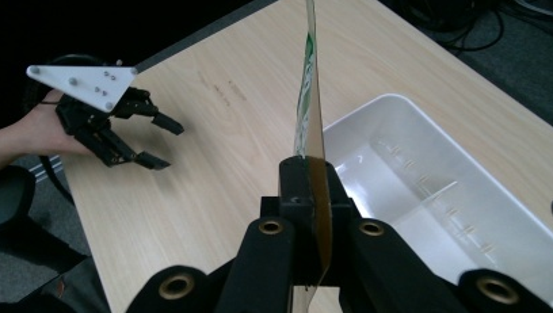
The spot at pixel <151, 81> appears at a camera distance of 19.8 in.
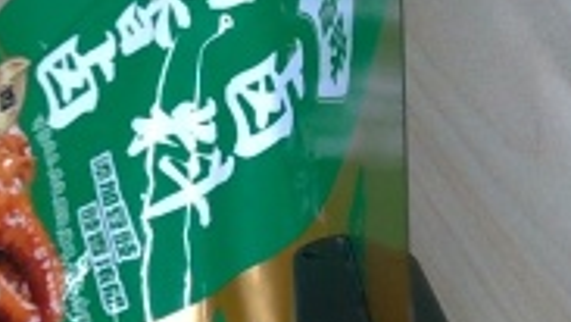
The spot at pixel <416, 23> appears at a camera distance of 7.7 in.
